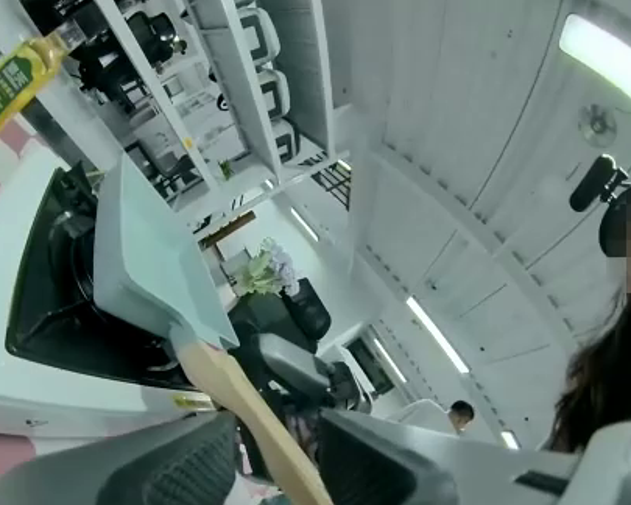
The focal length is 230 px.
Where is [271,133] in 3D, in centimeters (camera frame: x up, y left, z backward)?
(70.1, 23.5, -132.7)

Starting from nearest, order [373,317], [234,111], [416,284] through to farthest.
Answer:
1. [234,111]
2. [416,284]
3. [373,317]

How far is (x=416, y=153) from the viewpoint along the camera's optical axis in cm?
234.2

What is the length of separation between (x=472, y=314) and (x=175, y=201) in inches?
132.88

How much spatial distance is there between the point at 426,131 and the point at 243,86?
66.59 inches

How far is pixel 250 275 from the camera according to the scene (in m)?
0.51

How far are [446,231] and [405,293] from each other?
5.289ft

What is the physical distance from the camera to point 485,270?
2227mm

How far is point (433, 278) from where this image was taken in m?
3.07

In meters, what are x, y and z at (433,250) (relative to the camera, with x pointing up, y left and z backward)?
(0.062, -1.448, -2.827)

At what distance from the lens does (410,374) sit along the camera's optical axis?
14.025 feet

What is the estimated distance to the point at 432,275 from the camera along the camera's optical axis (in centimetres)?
307.8

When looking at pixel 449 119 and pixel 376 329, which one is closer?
pixel 449 119

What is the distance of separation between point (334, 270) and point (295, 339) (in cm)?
373.2

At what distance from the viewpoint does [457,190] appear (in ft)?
7.02

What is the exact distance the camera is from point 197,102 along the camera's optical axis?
467.4 centimetres

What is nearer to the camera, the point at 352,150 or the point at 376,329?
the point at 352,150

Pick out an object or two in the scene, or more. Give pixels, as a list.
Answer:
- handle [256, 423]
